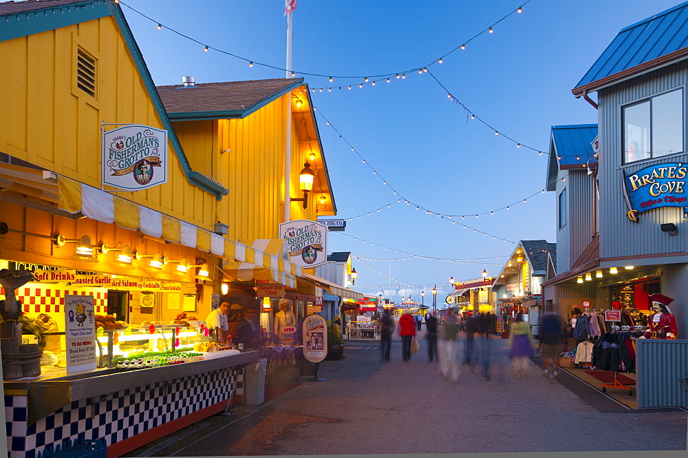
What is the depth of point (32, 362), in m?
5.941
